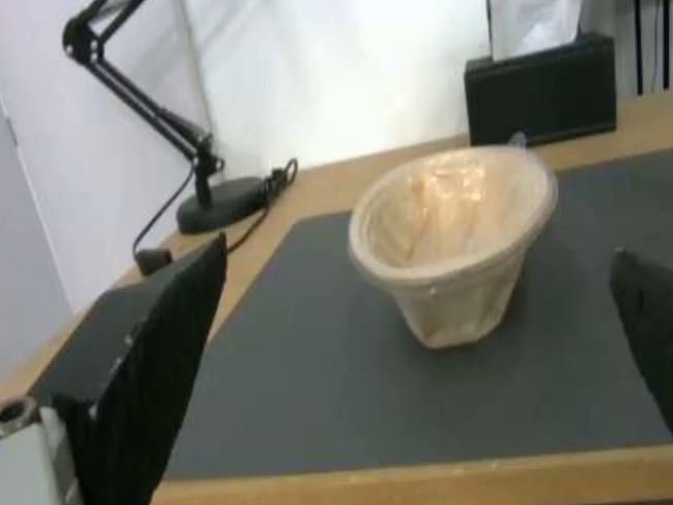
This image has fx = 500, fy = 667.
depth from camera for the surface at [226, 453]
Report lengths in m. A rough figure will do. It's about 0.35 metres away.
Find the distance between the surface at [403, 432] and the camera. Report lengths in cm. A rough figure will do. The camera is 31 centimetres from the surface at [403, 432].
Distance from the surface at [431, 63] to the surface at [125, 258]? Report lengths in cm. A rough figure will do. Roughly 70 centimetres.
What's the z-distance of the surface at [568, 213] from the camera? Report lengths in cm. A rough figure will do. 48 centimetres.
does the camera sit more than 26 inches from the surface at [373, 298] nope
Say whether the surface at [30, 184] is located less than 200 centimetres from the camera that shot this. yep
